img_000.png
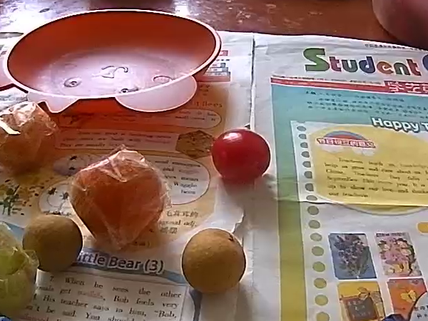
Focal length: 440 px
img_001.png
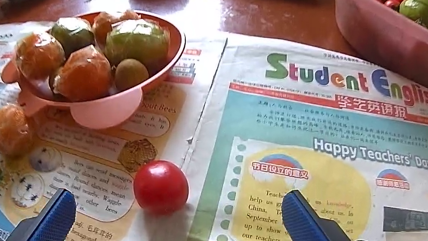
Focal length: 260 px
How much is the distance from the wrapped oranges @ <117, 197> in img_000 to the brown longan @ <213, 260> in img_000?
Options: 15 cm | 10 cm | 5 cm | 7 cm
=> 5 cm
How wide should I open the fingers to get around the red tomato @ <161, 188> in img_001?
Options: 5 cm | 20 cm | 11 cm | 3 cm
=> 3 cm
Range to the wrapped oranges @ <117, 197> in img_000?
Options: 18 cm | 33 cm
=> 18 cm
